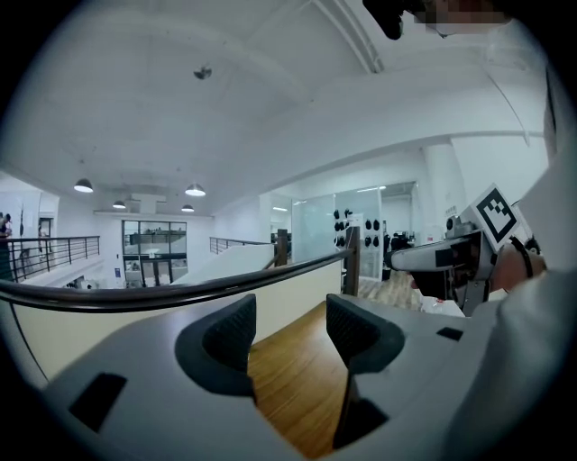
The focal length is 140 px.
Depth to the spot at (251, 253), please.
Answer:
Roughly 7.2 ft.
Depth to the spot at (207, 168), please.
Answer:
The camera is 13.0 ft from the spot at (207, 168).
What's the distance from my viewpoint to the spot at (299, 350)?
Answer:
Its depth is about 1.4 ft.
